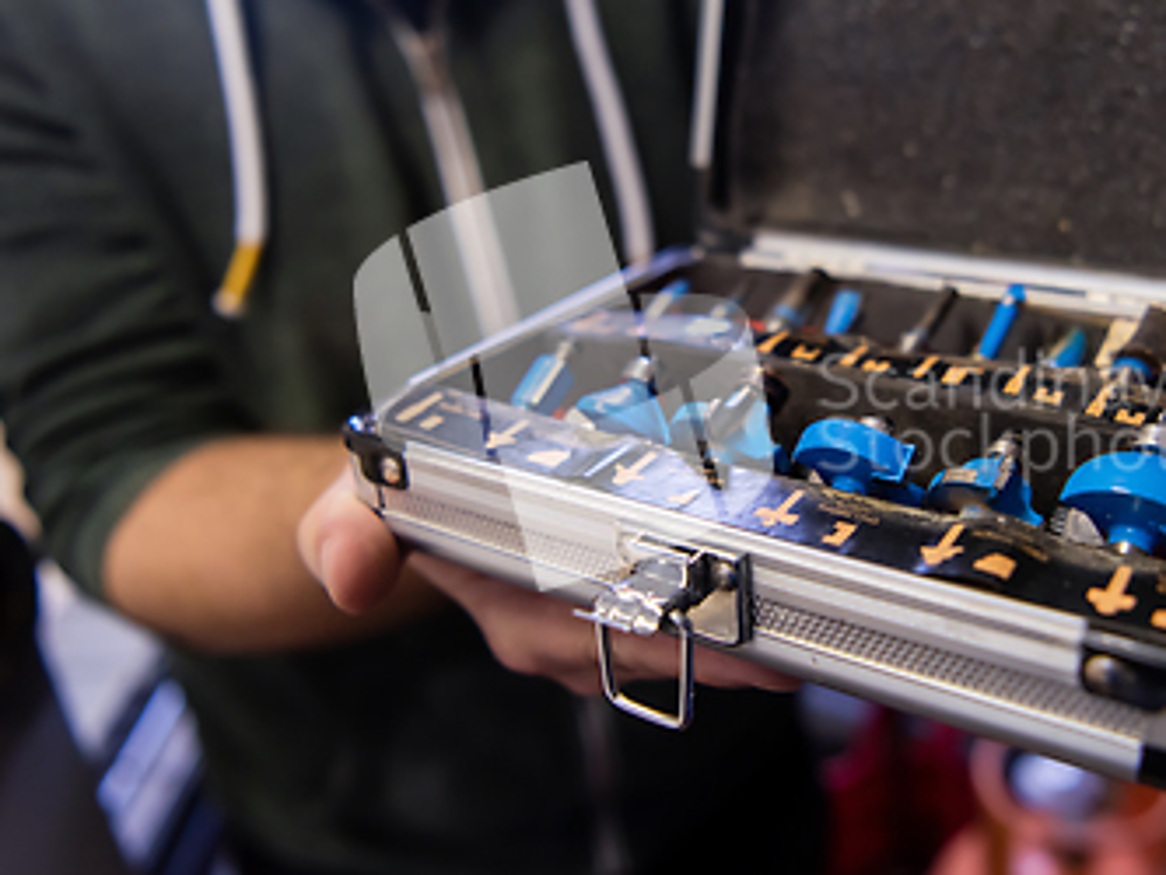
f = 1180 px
What's the case latch's width?
A. 6.6 centimetres B. 3.3 centimetres C. 1.7 centimetres
B
From this vantage point, how far off is the case latch?
A. 27.8 centimetres B. 63.2 centimetres C. 41.9 centimetres D. 95.3 centimetres
A
What's the depth of the blue router bit @ x=1146, y=498 in this frame?
A. 13.1 centimetres B. 28.8 centimetres C. 19.4 centimetres
B
Straight-line distance, the case latch @ x=670, y=607 to the blue router bit @ x=1146, y=498?
A. 7.1 centimetres B. 11.8 centimetres
B
